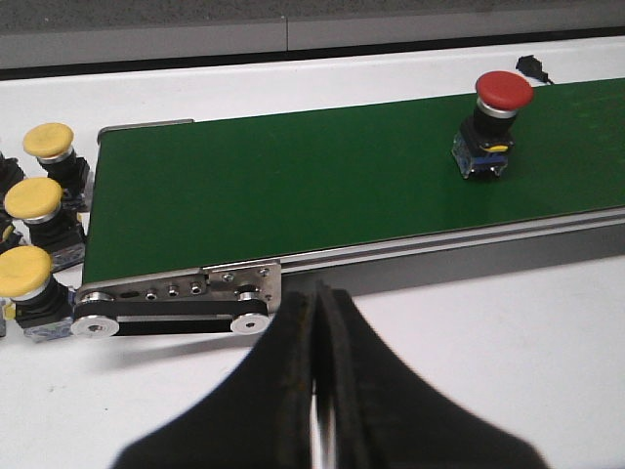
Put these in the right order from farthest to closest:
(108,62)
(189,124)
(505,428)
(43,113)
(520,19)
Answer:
(520,19)
(108,62)
(43,113)
(189,124)
(505,428)

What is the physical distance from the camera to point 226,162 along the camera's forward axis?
38.2 centimetres

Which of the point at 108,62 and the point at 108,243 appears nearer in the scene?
the point at 108,243

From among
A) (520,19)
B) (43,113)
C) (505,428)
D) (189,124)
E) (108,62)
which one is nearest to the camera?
(505,428)

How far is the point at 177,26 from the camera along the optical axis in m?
0.540

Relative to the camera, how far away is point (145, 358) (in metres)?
0.350

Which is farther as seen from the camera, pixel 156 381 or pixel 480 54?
pixel 480 54

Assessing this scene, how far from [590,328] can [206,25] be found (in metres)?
0.481

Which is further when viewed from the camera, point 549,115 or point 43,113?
point 43,113

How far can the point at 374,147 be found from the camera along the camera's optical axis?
397 millimetres

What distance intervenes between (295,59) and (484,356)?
0.410 meters

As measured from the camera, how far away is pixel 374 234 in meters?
0.338

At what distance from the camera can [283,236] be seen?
0.336 metres

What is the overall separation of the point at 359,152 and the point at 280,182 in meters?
0.072

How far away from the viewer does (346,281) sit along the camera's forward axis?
39.4 cm

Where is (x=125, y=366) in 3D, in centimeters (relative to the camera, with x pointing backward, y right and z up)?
(-34.6, -13.5, -11.0)

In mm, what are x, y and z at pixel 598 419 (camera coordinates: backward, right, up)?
(-329, 194, -141)

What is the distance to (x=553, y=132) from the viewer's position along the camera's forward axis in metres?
0.411

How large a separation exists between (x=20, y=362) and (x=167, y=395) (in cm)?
11.0

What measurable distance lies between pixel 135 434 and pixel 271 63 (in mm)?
428

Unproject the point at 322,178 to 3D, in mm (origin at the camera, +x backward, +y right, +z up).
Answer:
(-373, 7, 27)

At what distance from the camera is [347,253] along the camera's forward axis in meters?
0.334

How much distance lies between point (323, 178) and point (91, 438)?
23.9 centimetres
